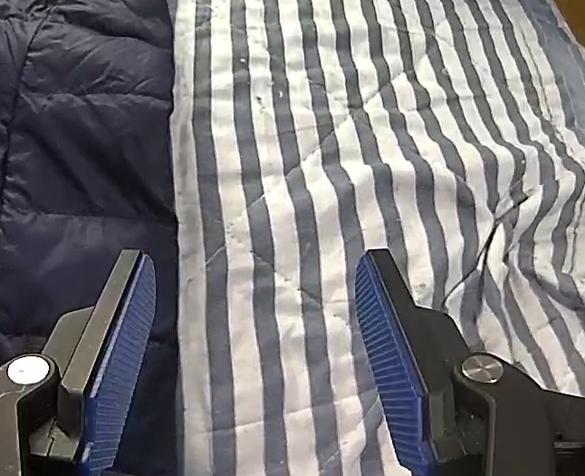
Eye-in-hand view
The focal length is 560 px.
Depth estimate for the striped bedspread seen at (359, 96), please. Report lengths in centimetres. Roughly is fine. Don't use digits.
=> thirty-one centimetres
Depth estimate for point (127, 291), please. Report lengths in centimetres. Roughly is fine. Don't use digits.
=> ten centimetres
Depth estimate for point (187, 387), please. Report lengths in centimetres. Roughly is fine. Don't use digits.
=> twenty-three centimetres
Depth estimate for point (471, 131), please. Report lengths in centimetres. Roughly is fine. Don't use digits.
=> thirty-two centimetres
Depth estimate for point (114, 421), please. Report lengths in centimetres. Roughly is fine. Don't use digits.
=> eight centimetres
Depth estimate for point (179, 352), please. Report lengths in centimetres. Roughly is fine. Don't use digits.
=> twenty-three centimetres
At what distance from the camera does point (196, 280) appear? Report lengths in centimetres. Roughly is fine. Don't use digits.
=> twenty-five centimetres
